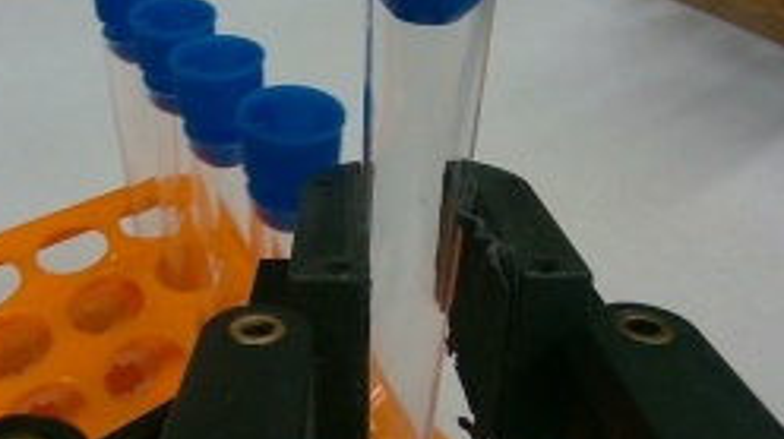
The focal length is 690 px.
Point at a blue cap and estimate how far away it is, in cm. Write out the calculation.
Pixel: (292, 115)
Opposite edges: (245, 157), (339, 157)
Size in the image = 339 - 245 = 94 px
Actual size ≈ 1.4 cm
Distance from the camera = focal length × actual size / size in the image = 690 × 1.4 / 94 = 10.3 cm
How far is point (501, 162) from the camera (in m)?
0.290
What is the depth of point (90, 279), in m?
0.170
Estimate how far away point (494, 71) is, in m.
0.344
